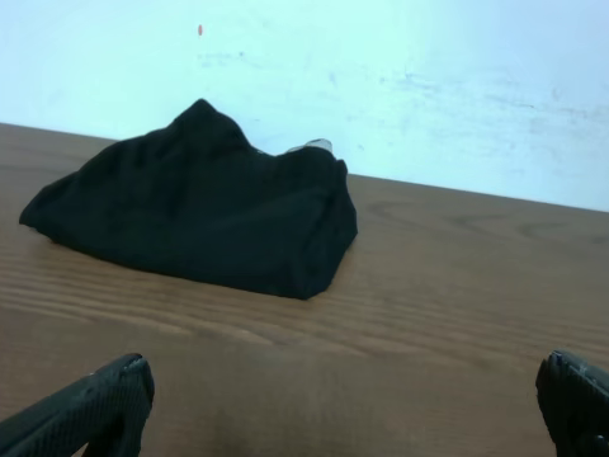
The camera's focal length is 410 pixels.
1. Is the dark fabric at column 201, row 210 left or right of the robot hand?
left
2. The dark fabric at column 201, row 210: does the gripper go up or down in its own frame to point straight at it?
down
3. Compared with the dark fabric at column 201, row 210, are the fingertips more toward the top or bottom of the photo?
bottom
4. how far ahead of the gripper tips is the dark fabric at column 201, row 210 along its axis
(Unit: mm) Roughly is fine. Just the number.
314
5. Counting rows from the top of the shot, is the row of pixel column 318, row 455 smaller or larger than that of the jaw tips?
larger
